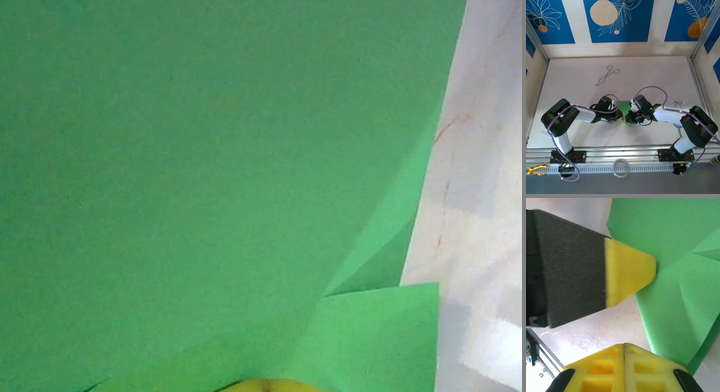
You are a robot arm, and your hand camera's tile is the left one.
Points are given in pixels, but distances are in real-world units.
The spot at pixel (365, 46) and the spot at pixel (198, 106) are 0.038 meters apart.
The camera depth at the paper at pixel (192, 117) is 0.066 meters.
Going straight from the spot at pixel (124, 379) to the paper at pixel (192, 117) covers 0.035 meters.
Going straight from the spot at pixel (262, 53) to the spot at pixel (75, 208) covers 0.033 meters.
Weighing the spot at pixel (365, 46) against the spot at pixel (124, 379) for camera distance, the nearer is the spot at pixel (124, 379).
The Euclidean distance from the spot at pixel (513, 272) to the spot at pixel (472, 215) measures 0.092 meters.
The camera is separated from the spot at pixel (262, 53) by 0.072 meters.
